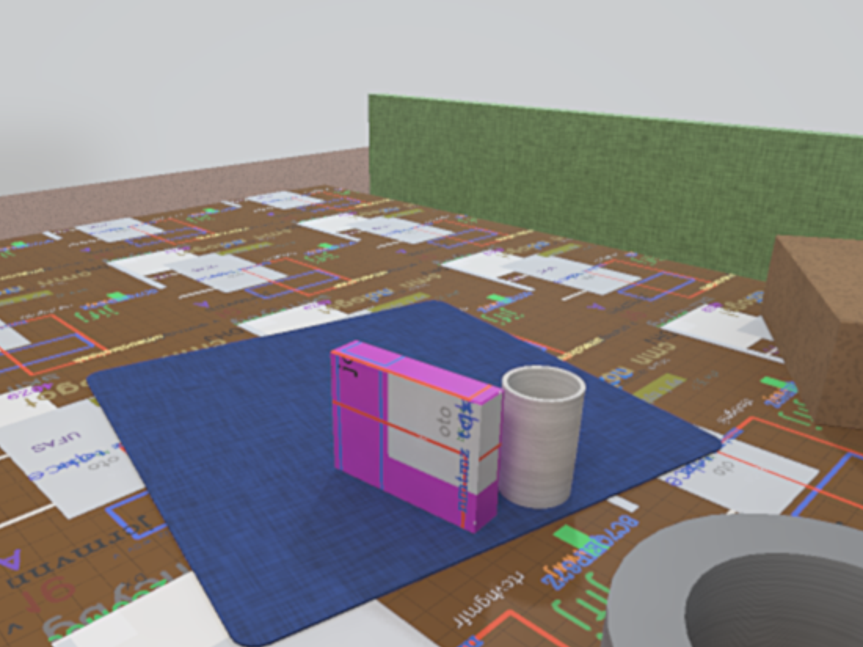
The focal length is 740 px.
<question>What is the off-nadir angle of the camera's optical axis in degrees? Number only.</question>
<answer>69</answer>
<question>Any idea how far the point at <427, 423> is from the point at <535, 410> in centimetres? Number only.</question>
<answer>4</answer>
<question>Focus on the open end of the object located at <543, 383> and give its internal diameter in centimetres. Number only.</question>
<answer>3</answer>
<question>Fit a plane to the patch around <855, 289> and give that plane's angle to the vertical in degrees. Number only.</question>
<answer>90</answer>
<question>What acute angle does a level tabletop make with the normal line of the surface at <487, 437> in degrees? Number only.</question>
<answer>0</answer>
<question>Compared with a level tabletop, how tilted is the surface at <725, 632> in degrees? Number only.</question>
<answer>90</answer>
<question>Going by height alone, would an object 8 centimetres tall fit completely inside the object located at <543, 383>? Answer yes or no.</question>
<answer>no</answer>
